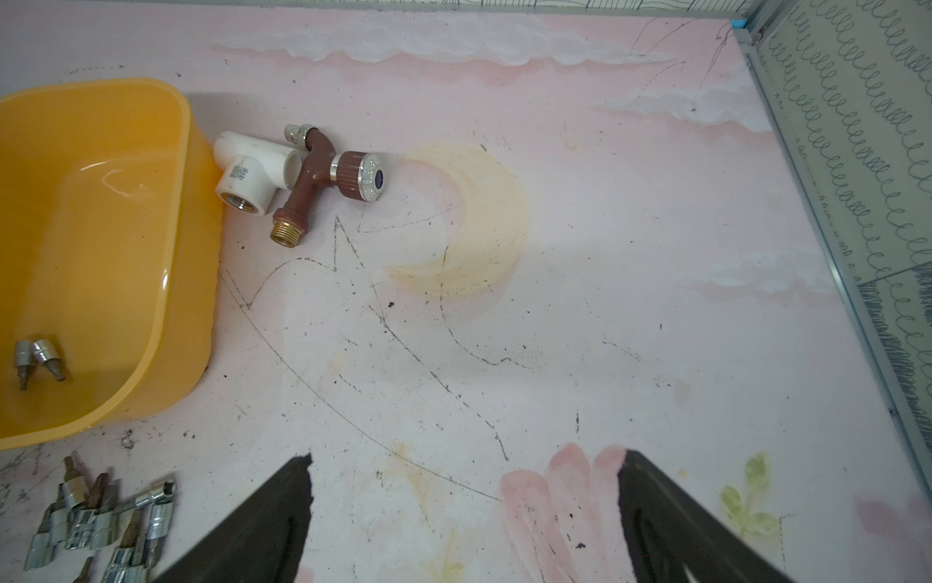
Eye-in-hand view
How should I move — left/right, up/down — so the gripper aims at the shallow yellow plastic storage box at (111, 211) (cm)? Leave out the unit. Use signs: + is right and down.
(-30.8, -1.4)
How far does the hand need to go straight ahead to be even with the white pipe fitting (cm)? Leave out the unit.
21.9
What lateral offset do the fingertips have to make up to be aligned with the white pipe fitting (cm)? Leave out the unit. Count right as positive.
-16.9
Along the gripper's forward direction, how far do the fingertips have left to the shallow yellow plastic storage box (cm)? Leave out the unit.
21.6
In the gripper's camera frame: up or down to point at the white pipe fitting?
up
